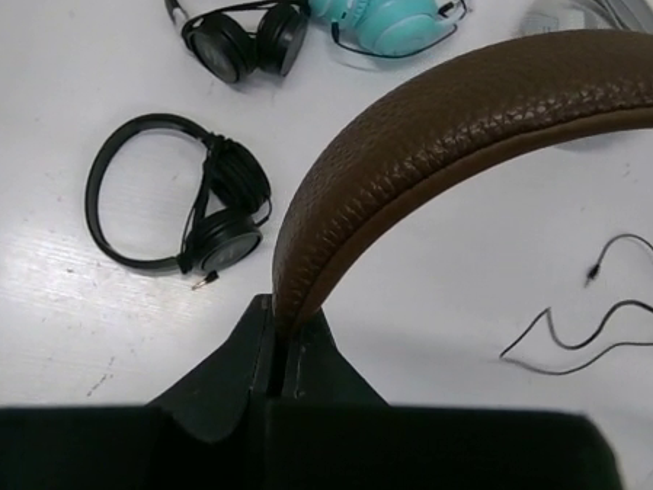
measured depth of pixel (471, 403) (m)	0.595
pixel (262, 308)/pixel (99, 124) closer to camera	pixel (262, 308)
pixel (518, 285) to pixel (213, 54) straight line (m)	0.401
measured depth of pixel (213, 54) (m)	0.547
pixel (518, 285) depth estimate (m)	0.630
